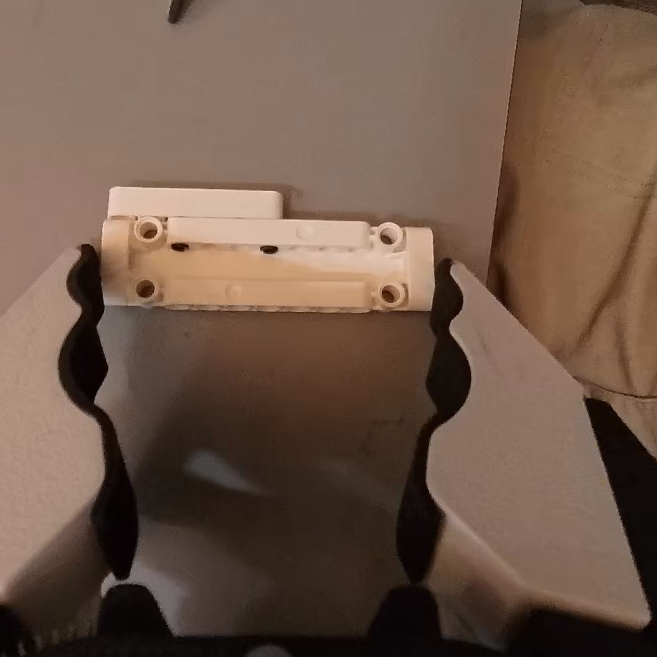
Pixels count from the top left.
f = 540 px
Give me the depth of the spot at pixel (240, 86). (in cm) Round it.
~16 cm
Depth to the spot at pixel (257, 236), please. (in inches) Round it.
~6 in
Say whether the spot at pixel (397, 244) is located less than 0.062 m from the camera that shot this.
no
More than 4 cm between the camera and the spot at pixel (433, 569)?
yes
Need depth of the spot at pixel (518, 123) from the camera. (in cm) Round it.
~22 cm
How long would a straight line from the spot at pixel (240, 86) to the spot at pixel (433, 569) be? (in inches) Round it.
~5 in
